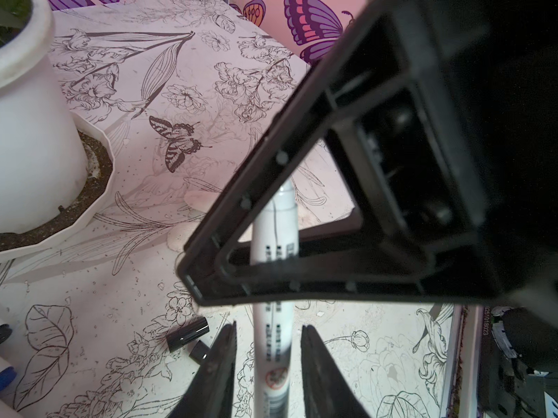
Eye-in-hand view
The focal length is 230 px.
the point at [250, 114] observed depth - 37.1cm.
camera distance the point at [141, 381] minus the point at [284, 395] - 9.9cm.
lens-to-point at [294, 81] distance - 45.7cm.
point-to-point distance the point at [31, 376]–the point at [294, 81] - 49.9cm.
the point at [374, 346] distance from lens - 25.8cm.
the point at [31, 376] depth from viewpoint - 16.1cm.
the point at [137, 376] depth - 18.2cm.
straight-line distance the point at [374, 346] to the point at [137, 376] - 22.5cm.
